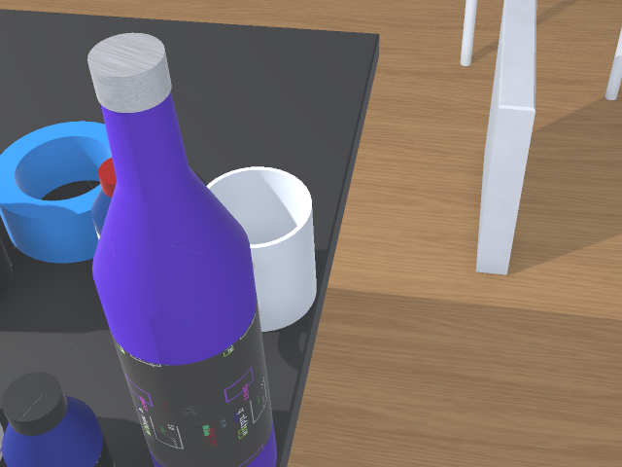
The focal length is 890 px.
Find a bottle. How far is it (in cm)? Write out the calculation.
Location: (176, 278)
Edge pixels: (92, 264), (249, 243)
Span in pixels = √((249 - 92)² + (264 - 243)²) = 158 px
Actual span ≈ 7.4 cm
Distance from the camera = focal length · actual span / span in pixels = 890 · 7.4 / 158 = 41.7 cm
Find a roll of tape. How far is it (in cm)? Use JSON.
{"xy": [45, 173], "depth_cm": 72.8}
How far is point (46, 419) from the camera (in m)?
0.441
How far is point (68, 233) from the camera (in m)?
0.661
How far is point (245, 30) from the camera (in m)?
0.900
